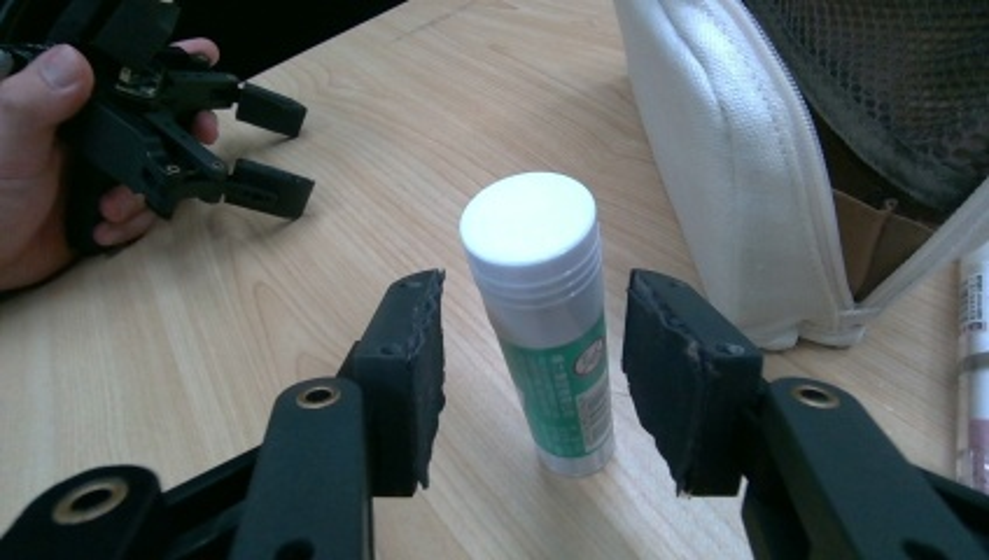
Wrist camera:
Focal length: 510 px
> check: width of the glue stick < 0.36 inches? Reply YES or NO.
NO
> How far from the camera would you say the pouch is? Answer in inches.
4.6
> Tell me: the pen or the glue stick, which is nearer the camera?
glue stick
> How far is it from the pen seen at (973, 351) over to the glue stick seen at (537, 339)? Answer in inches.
5.5
